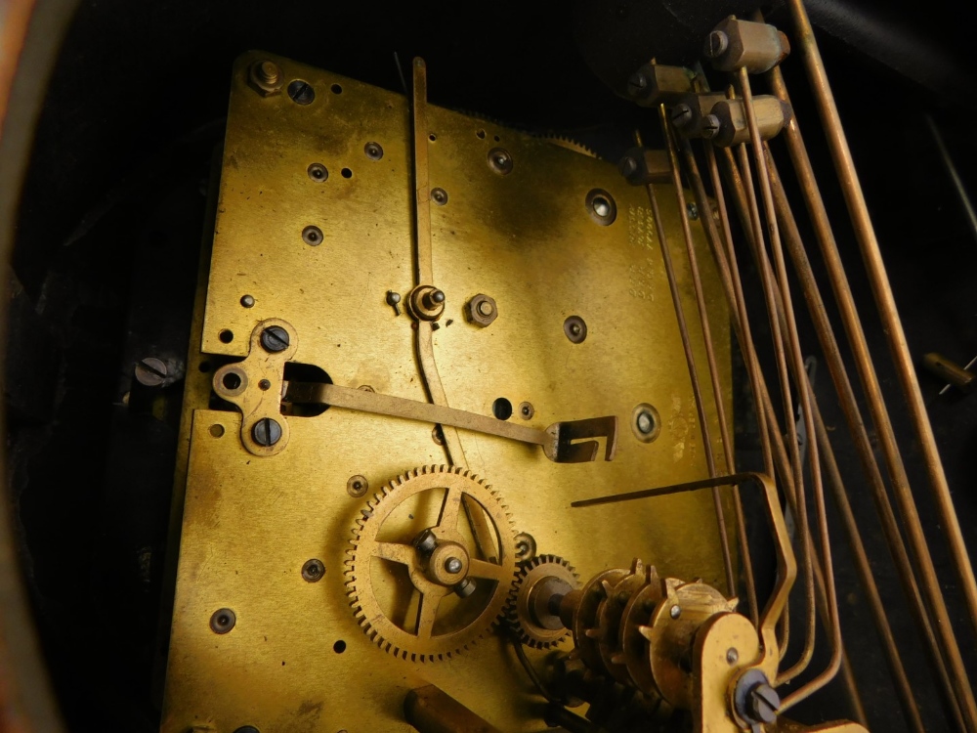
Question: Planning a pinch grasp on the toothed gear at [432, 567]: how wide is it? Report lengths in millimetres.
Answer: ~38 millimetres

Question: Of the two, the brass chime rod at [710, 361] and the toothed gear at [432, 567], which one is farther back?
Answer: The brass chime rod

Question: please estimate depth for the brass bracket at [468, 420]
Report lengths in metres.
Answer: ~0.20 metres

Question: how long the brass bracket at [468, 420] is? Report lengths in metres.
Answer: ~0.07 metres

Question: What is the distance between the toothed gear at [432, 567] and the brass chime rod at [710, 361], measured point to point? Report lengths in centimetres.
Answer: ~8 centimetres

